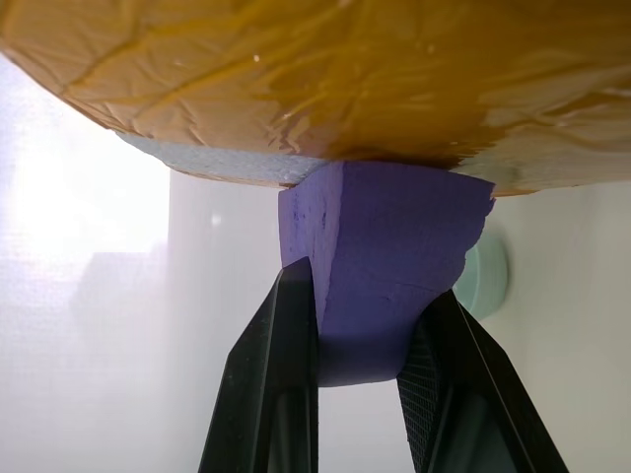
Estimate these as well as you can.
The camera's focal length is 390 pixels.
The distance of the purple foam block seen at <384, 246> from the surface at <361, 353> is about 2.3 cm.
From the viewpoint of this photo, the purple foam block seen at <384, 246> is 6.2 cm away.
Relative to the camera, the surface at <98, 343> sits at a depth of 52.4 cm.
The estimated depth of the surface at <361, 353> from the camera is 7.3 cm.
